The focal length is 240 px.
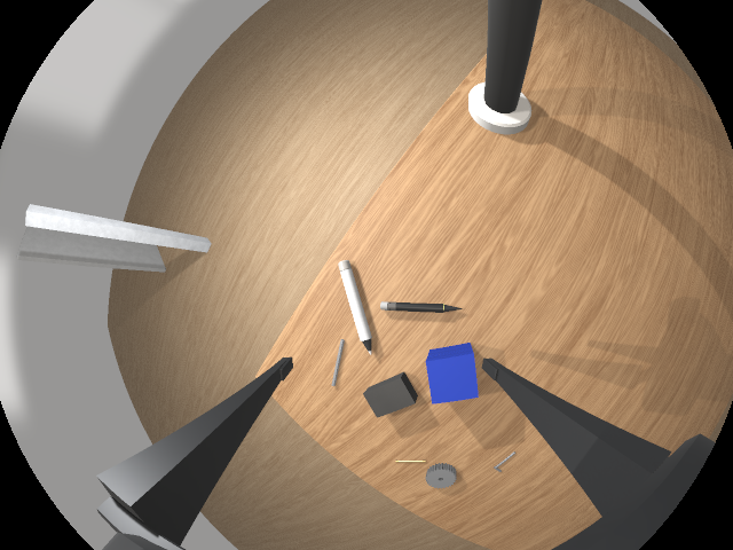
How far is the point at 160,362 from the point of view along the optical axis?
5.624 feet

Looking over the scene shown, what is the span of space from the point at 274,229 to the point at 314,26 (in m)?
1.987

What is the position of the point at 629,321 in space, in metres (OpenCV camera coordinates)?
(0.341, 0.060, 0.173)

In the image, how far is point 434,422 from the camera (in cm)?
25.8

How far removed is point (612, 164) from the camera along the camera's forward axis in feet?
0.603

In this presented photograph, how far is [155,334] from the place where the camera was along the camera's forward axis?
5.766 feet

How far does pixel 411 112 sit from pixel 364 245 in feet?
3.388

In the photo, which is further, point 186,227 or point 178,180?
point 178,180

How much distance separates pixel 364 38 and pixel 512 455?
2.100 meters

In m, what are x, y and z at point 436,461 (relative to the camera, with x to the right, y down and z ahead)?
(0.096, 0.254, 0.250)

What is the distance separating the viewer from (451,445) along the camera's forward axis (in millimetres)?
247

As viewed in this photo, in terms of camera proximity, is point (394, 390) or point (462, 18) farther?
point (462, 18)

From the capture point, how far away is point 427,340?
0.269 meters

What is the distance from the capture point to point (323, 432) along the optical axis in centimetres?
30.9

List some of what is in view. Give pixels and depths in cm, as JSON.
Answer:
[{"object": "marker", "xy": [355, 304], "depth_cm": 28.6}, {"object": "gear", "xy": [441, 476], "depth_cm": 23.3}, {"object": "pen", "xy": [417, 307], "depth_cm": 26.5}, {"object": "block", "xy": [451, 374], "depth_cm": 21.2}]

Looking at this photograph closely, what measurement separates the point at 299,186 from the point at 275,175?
0.692ft

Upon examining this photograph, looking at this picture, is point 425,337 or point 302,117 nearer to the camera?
point 425,337

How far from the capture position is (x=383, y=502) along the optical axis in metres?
0.908
